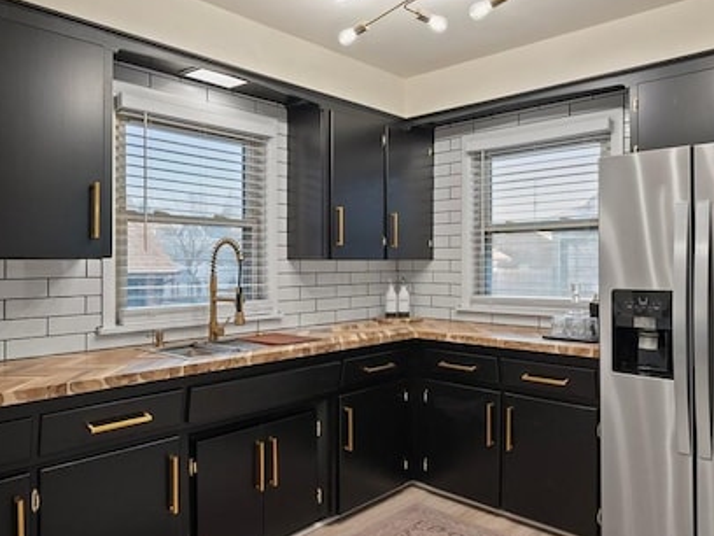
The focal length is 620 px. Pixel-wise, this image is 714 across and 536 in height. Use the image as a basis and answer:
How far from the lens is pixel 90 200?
2441mm

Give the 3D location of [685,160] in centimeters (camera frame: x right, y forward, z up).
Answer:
(124, 234, 41)

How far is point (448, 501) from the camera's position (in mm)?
3422

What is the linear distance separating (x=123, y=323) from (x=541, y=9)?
2.53 metres

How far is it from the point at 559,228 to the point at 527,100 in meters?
0.78

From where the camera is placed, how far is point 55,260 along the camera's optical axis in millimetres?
2497

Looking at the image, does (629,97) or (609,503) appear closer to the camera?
(609,503)

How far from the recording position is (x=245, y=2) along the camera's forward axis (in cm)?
297

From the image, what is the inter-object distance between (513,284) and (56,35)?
9.36ft

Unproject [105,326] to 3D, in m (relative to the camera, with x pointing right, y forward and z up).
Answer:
(-1.14, 2.79, -0.27)

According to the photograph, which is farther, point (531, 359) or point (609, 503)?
point (531, 359)

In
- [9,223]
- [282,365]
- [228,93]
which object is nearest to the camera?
[9,223]

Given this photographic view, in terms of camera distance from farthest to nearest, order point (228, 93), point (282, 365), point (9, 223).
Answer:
point (228, 93), point (282, 365), point (9, 223)

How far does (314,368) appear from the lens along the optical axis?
2.97 meters

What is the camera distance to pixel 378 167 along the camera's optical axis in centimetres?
386

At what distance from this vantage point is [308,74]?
3506mm

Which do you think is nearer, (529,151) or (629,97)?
(629,97)

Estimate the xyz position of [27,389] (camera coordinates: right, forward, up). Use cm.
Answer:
(-106, 197, -39)

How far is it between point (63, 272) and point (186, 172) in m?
0.82

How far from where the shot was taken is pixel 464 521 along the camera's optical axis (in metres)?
3.19

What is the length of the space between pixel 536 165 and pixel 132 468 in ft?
9.36

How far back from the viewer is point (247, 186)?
3.52 m

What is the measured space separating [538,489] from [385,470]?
816mm
